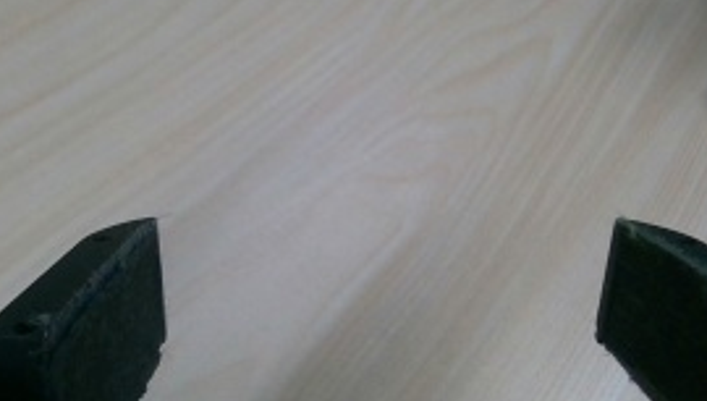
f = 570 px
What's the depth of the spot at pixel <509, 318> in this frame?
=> Roughly 19.2 centimetres.
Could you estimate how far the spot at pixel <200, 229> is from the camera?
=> That's 19.4 centimetres.
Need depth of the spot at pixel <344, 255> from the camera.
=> That's 19.7 centimetres.
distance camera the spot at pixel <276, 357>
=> I'd say 17.5 centimetres.
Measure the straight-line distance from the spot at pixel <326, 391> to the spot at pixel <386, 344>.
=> 2.5 centimetres or so.
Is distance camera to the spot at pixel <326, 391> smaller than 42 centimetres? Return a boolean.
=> True
